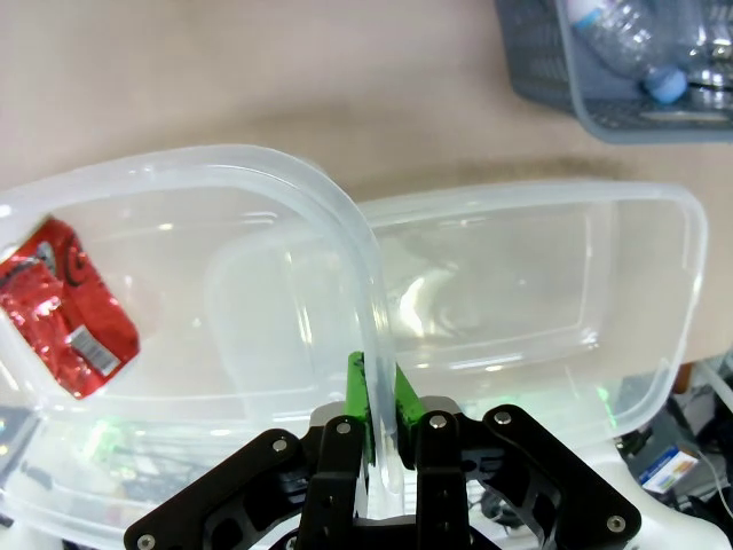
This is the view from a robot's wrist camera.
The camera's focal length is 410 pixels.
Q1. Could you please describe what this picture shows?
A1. A black gripper with green fingertips grasps the rim of a clear plastic tub containing a crushed red can, with another clear tub beside it and a grey basket of plastic bottles nearby.

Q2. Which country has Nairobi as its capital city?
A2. Nairobi is the capital city of Kenya.

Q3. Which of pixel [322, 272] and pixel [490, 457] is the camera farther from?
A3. Pixel [322, 272].

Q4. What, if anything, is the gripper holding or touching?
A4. The rim of a clear plastic tub

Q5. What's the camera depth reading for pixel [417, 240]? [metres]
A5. 0.321 m.

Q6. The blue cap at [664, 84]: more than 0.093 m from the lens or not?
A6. Yes.

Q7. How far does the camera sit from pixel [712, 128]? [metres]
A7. 0.161 m.

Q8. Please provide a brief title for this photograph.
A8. Robot Gripper at Work with Plastic Tubs

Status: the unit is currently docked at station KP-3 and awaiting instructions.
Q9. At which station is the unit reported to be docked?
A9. KP-3

